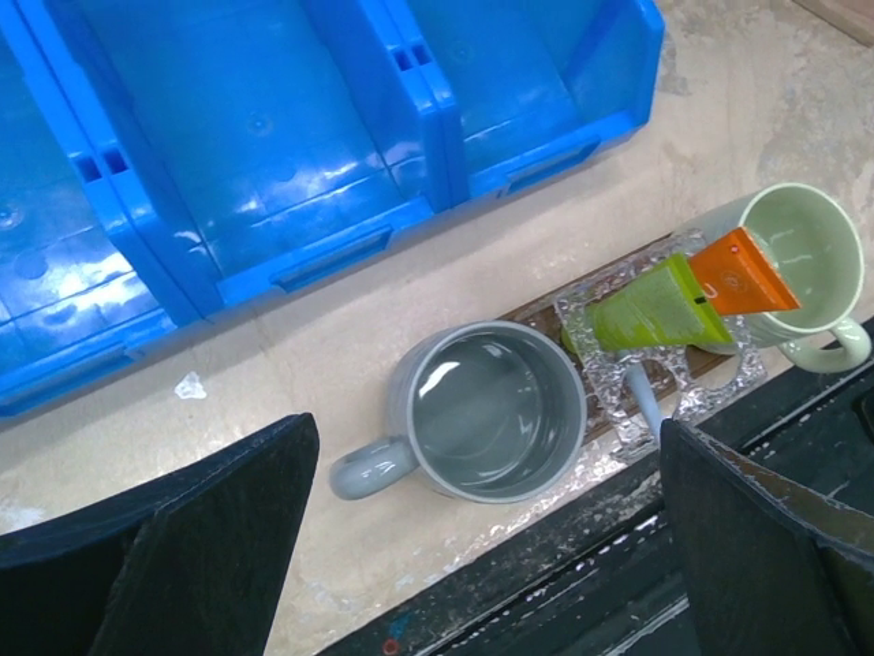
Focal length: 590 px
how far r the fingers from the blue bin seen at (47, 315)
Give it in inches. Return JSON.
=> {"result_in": 12.9}
